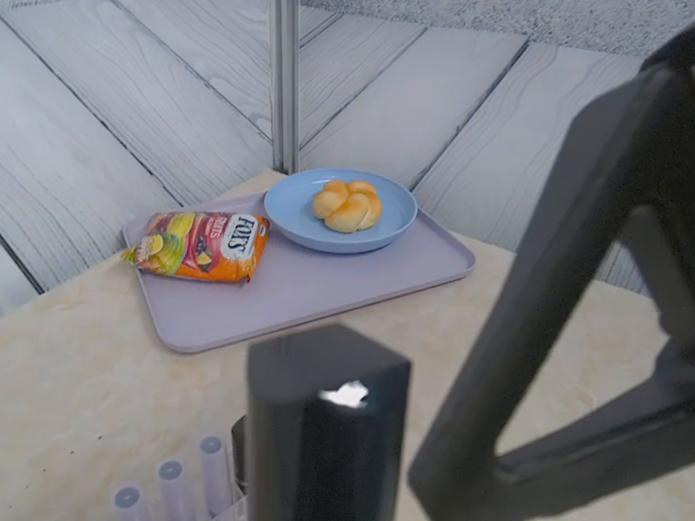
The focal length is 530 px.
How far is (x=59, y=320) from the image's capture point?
1.630 feet

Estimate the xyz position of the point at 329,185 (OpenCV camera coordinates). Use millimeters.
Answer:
(-25, -84, 683)

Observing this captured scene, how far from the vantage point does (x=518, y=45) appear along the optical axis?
2.237 ft

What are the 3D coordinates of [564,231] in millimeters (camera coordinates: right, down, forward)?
(34, -4, 88)

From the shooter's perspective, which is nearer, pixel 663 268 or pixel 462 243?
pixel 663 268

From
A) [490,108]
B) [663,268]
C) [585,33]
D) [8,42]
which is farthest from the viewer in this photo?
[490,108]

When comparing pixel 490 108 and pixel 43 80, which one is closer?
pixel 43 80

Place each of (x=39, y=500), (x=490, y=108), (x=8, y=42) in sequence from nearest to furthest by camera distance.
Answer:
(x=39, y=500), (x=8, y=42), (x=490, y=108)

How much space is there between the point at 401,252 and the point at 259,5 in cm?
41.9

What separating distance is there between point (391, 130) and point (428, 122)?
0.056 meters

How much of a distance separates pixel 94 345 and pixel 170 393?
0.102 metres

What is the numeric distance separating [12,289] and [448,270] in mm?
472

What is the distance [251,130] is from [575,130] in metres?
0.766

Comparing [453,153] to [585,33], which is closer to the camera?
[585,33]

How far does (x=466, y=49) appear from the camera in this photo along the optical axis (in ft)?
2.330

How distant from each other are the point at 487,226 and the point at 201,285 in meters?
0.411

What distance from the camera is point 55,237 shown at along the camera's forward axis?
0.562m

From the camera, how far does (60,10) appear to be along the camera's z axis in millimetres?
549

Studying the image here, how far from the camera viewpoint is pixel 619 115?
0.093 m

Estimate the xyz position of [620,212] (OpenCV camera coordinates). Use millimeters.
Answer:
(43, -6, 89)

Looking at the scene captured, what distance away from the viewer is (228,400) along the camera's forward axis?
428 millimetres

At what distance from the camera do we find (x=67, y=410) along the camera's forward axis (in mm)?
404

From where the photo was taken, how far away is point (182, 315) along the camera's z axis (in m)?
0.505
